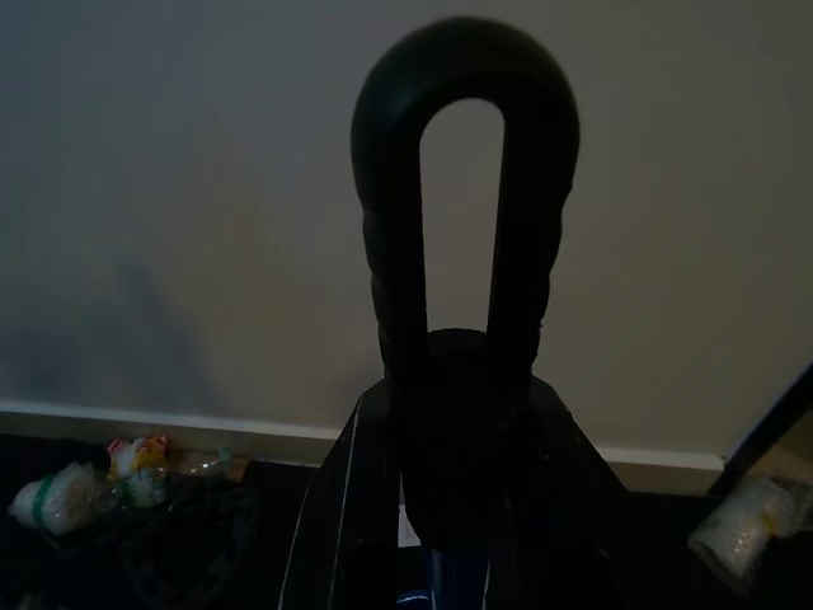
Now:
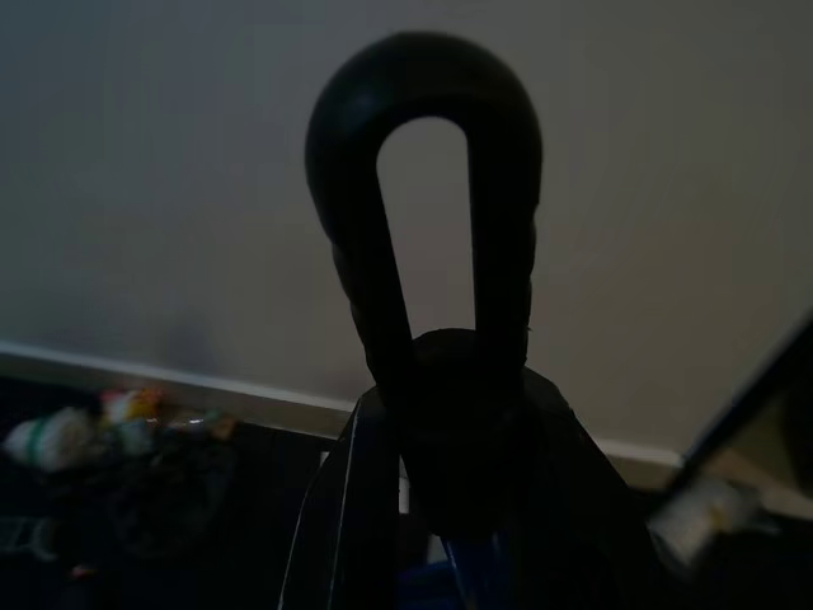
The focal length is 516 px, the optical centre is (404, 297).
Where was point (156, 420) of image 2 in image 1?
[166, 467]
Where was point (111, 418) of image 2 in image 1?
[119, 470]
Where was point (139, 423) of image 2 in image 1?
[148, 473]
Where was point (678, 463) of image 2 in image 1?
[719, 466]
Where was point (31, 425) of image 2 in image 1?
[37, 485]
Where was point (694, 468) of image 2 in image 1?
[741, 472]
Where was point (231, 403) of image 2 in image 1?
[243, 443]
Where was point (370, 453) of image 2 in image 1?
on the gripper
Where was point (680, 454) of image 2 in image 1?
[720, 457]
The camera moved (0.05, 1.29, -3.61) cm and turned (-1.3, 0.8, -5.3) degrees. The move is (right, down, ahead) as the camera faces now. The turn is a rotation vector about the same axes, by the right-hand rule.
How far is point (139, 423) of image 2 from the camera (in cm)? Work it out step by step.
Same point in image 1: (148, 473)
Lens distortion: small
With the camera's turn undone = (148, 473) rotated by (1.3, -0.8, 5.3) degrees = (126, 437)
Shift in y = 437 − 423 = 14 px
Pixels from centre = 437 − 297 = 140 px
Depth = (focal length × move down − pixels from centre × move ahead) / shift = (516 × 1.29 − 140 × (-3.61)) / 14 = (665.64 − (-505.4)) / 14 = 1171.04 / 14 = 83.6 cm
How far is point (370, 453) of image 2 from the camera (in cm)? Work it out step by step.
Same point in image 1: it moves with the camera, so can't triangulate
Depth by eye ≈ 7.4 cm
